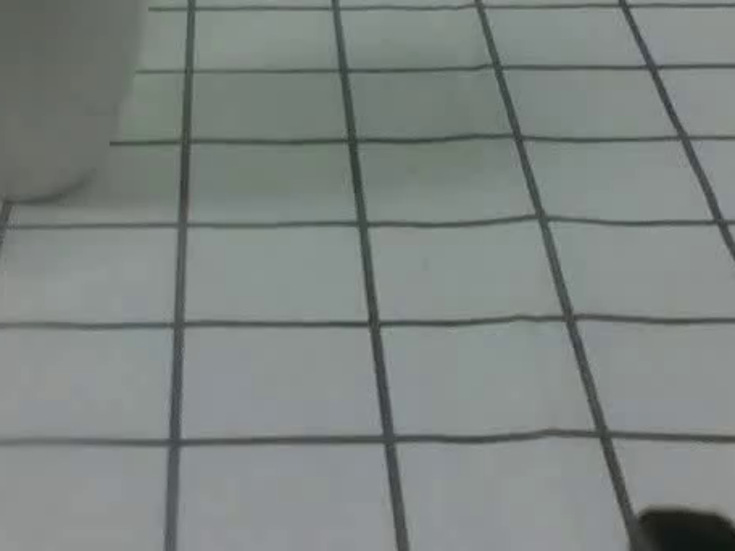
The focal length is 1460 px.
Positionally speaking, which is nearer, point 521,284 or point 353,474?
point 353,474

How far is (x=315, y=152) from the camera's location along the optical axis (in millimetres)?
417

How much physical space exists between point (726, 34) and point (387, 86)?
117 millimetres

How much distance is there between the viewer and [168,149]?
0.415 metres

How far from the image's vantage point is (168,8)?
1.567ft

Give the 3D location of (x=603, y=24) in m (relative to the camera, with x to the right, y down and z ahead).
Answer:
(0.077, -0.082, 0.482)

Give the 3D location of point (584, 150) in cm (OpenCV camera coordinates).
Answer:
(6.2, -3.6, 42.3)

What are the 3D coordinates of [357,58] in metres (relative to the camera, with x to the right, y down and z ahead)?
(-0.003, -0.068, 0.458)

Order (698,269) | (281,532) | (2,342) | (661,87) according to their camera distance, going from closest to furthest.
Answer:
(281,532), (2,342), (698,269), (661,87)

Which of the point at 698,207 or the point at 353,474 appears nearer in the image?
the point at 353,474

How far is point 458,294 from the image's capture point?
0.370 meters

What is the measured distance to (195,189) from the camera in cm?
40.0

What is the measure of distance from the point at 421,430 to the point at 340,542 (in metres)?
0.038

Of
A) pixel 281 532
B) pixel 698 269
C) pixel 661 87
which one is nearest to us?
pixel 281 532

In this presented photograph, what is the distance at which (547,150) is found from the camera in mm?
422

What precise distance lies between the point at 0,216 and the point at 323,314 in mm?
94

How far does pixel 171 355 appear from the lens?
347 mm

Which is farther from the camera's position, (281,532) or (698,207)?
(698,207)

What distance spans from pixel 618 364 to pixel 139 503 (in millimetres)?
119

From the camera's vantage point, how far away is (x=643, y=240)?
391mm

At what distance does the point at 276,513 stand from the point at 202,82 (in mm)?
174

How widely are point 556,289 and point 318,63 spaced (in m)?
0.123

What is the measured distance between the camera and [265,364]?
0.347 metres
